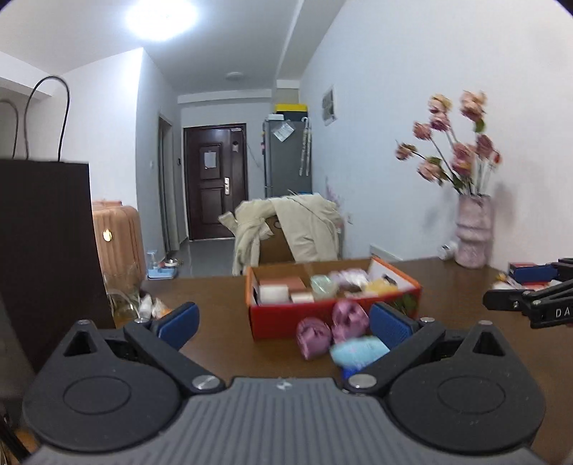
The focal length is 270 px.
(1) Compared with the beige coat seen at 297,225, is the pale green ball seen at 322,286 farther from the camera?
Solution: No
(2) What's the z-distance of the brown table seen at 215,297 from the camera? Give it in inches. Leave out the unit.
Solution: 24.5
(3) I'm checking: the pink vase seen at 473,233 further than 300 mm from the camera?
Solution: Yes
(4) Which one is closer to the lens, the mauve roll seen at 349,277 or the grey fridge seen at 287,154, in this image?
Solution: mauve roll
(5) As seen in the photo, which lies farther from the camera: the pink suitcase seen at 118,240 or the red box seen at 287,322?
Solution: pink suitcase
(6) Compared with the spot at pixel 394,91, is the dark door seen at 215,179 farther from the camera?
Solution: Yes
